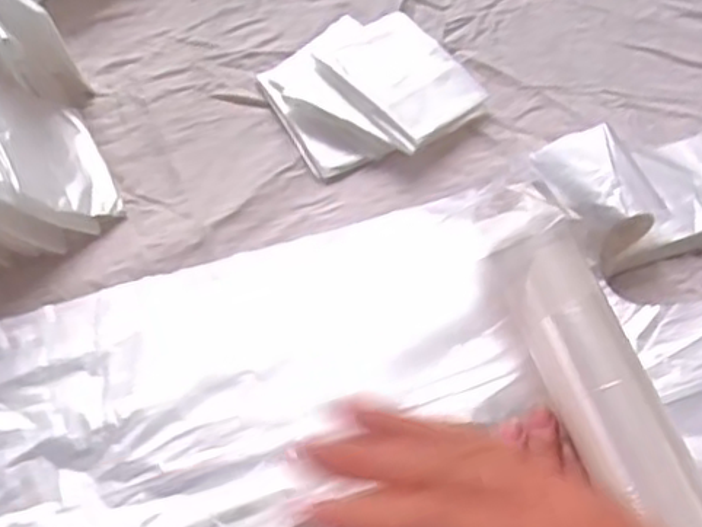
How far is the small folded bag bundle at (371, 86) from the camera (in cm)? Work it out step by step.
Edge pixels: (292, 142), (444, 48)
Real size ≈ 10.0 cm
Size in pixels = √((444 − 292)² + (142 − 48)²) = 179 px
Focal length ≈ 850 px
Depth = focal length × real size ÷ size in pixels = 850 × 10.0 ÷ 179 = 47.5 cm
